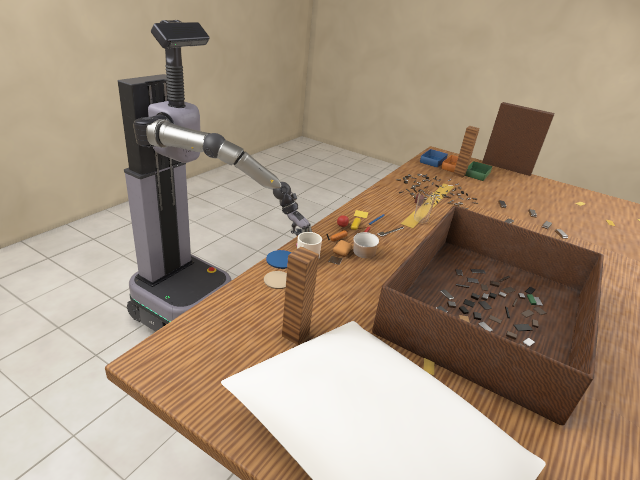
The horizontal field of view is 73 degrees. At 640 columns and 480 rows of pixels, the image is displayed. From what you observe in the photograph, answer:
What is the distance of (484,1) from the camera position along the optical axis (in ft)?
11.952

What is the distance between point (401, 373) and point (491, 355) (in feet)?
0.948

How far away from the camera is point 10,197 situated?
261.2 centimetres

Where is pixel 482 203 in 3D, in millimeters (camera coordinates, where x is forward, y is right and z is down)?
(2241, 843, -189)

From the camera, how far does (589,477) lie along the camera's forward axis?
0.986 m

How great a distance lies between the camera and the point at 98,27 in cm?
269.8

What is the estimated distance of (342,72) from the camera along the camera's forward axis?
15.001 ft

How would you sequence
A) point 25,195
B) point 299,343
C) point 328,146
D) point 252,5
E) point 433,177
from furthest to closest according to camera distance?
point 328,146
point 252,5
point 25,195
point 433,177
point 299,343

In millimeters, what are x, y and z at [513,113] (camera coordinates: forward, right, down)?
(2584, 1158, -757)

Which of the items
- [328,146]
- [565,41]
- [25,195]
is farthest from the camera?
[328,146]

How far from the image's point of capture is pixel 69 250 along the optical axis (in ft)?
8.941

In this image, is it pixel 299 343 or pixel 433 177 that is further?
pixel 433 177

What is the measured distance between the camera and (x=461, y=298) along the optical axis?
149.8cm

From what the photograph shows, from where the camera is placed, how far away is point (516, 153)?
8.735 feet

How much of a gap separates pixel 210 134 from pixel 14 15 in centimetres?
166.4

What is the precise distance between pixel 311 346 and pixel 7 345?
175.0cm

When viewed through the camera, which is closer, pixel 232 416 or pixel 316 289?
pixel 232 416

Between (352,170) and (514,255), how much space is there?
2839 mm

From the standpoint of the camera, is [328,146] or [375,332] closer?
[375,332]

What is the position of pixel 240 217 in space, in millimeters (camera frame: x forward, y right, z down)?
(3317, -611, -173)

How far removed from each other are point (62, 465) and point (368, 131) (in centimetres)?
396.8

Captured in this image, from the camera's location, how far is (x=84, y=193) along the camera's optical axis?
3.018 meters

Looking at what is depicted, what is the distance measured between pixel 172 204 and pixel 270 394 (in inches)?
54.07
